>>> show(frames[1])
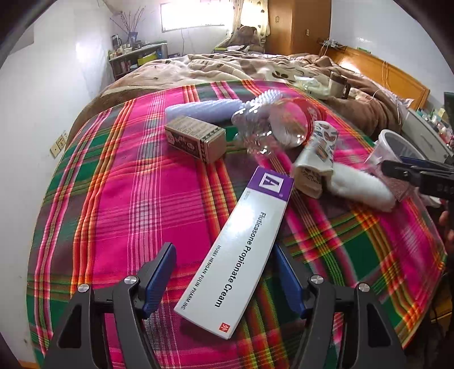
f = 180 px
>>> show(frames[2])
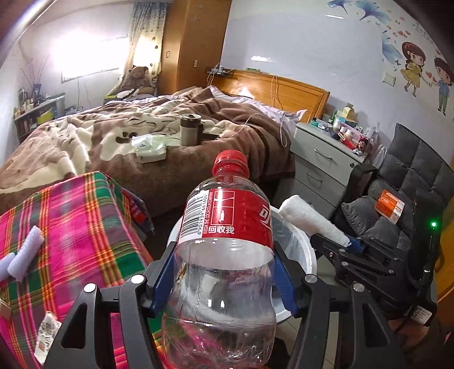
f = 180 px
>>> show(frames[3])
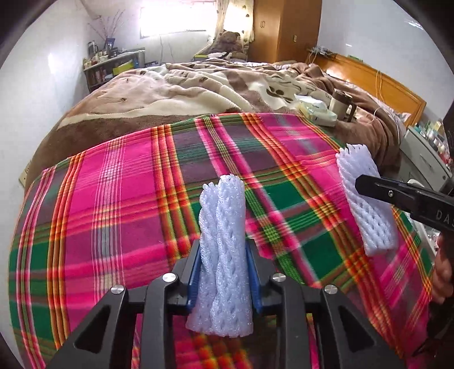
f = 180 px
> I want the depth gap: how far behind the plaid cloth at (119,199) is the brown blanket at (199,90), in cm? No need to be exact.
33cm
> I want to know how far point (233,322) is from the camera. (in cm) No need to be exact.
7cm
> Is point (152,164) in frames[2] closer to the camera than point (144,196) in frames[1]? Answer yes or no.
no
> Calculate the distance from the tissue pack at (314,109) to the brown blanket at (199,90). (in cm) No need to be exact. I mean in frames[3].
38cm
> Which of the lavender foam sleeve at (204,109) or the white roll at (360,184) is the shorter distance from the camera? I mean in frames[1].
the white roll
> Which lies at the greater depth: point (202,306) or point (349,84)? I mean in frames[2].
point (349,84)
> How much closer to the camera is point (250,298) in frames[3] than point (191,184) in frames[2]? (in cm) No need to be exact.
51cm
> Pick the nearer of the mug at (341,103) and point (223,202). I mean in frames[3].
point (223,202)
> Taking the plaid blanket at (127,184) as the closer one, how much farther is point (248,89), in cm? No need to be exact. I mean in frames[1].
17cm
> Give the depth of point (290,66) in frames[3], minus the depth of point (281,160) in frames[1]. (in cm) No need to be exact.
103cm
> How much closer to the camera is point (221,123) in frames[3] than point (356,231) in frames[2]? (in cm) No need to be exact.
22cm
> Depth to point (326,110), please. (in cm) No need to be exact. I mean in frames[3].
44cm
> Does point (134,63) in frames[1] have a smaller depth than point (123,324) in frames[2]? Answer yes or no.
no
